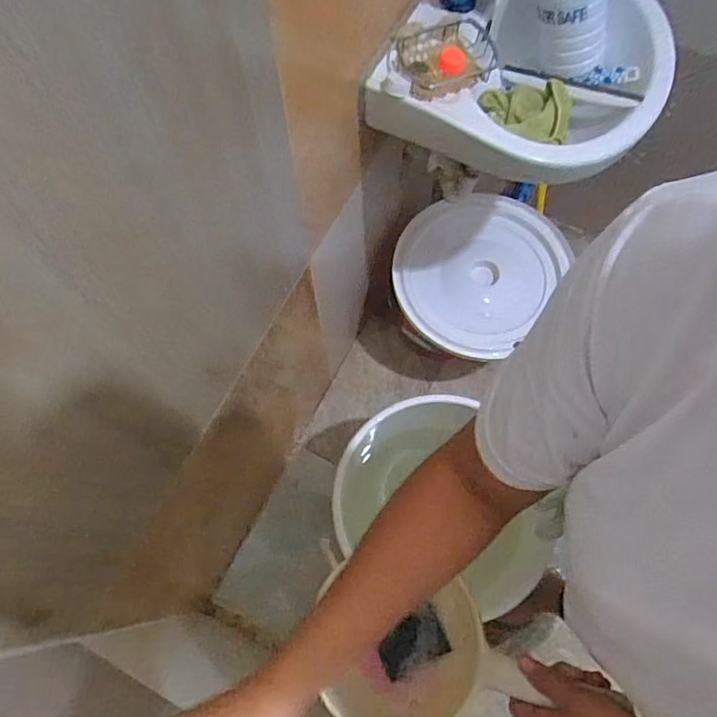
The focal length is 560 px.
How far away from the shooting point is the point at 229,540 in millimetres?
1243

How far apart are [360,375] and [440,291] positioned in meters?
0.332

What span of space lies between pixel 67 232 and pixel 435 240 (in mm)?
991

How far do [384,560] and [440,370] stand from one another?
3.650 ft

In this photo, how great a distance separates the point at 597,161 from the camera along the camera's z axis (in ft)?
2.434

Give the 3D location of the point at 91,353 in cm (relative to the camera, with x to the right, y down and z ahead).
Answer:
(-22.0, -0.4, 45.7)

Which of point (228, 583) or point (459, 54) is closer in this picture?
point (459, 54)

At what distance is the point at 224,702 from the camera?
35.7 centimetres

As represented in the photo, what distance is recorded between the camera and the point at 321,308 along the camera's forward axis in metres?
1.404

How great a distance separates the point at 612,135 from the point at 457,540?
1.943ft

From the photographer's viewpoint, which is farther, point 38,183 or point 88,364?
point 88,364

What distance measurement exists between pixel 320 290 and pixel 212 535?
0.616 metres

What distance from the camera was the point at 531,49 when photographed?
0.808 metres

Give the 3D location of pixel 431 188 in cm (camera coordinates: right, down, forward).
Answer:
(15.4, -35.7, 117.2)

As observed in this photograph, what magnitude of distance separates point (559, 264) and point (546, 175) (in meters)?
0.488

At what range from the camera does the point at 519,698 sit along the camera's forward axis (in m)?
0.471

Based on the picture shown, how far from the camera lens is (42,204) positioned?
354 mm

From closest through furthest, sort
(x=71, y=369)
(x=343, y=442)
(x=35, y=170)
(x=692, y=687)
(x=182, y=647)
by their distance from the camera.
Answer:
(x=692, y=687) < (x=35, y=170) < (x=71, y=369) < (x=182, y=647) < (x=343, y=442)

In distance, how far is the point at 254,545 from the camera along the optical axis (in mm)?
1282

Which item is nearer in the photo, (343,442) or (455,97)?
(455,97)

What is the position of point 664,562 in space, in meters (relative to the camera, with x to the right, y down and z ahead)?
(0.140, 0.093, 0.254)

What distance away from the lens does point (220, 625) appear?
3.855ft

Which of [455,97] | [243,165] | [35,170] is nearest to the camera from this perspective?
[35,170]
